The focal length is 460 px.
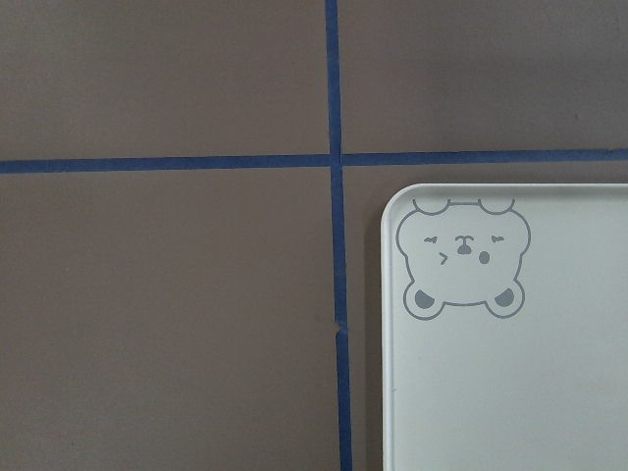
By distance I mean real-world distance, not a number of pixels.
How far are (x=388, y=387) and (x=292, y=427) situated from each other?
8.3 cm

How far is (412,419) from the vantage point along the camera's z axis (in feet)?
1.216

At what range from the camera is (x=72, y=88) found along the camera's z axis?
357 millimetres

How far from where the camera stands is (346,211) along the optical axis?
371 mm

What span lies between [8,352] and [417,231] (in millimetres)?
337

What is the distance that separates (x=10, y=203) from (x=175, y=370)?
0.183 metres

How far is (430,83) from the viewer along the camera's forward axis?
37.5 cm

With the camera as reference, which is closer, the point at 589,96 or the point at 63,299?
the point at 63,299

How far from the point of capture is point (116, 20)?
35.9 centimetres

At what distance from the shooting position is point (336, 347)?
37.0 cm

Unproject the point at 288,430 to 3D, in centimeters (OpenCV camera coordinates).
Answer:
(-2.1, 15.5, 36.7)

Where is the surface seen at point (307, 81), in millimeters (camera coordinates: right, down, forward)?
(-6, -126, 369)

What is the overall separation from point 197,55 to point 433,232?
0.237m

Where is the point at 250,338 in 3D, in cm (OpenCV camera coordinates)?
(-5.1, 8.0, 36.6)

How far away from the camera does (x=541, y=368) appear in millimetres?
380

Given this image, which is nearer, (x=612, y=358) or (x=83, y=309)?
(x=83, y=309)

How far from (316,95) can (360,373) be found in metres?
0.228

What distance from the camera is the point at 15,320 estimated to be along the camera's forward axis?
13.94 inches

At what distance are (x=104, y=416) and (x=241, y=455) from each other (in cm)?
11.2

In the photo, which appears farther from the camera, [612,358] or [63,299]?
[612,358]

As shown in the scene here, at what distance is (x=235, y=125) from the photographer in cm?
36.5
